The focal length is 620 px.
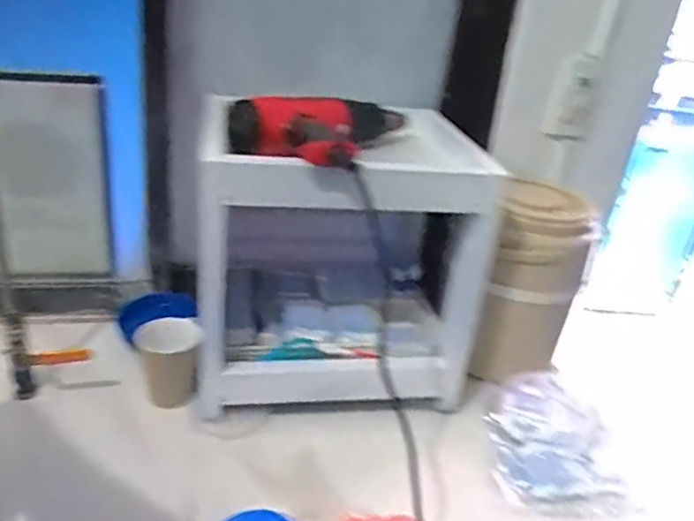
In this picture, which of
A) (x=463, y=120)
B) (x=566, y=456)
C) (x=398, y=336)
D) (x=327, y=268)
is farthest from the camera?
(x=327, y=268)

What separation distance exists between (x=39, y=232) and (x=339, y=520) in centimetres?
62.0

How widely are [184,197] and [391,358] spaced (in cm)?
39.4

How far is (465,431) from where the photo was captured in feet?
2.79

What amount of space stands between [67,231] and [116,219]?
2.90 inches

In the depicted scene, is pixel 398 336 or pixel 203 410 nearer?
pixel 203 410

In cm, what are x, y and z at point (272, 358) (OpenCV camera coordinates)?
(-9.9, 13.0, 82.7)

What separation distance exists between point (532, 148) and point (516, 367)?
34.8cm

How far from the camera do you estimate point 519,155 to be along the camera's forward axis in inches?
39.49

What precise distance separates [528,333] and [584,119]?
352 mm

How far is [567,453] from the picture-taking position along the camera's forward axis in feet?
2.63

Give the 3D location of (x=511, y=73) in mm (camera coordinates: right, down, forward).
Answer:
(248, -282, 942)

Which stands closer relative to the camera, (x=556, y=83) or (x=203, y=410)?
(x=203, y=410)

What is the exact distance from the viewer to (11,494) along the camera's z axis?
0.69 meters

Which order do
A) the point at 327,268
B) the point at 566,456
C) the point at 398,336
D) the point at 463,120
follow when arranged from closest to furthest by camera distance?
the point at 566,456, the point at 398,336, the point at 463,120, the point at 327,268

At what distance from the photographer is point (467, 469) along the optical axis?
795 mm

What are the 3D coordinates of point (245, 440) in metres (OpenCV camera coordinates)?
(-0.129, 0.228, 0.791)

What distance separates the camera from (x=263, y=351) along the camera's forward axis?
82.8 centimetres

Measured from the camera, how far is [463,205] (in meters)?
0.73

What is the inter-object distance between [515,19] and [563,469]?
628 millimetres

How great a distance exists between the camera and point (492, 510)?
729 mm

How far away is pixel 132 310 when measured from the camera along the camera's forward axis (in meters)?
0.97
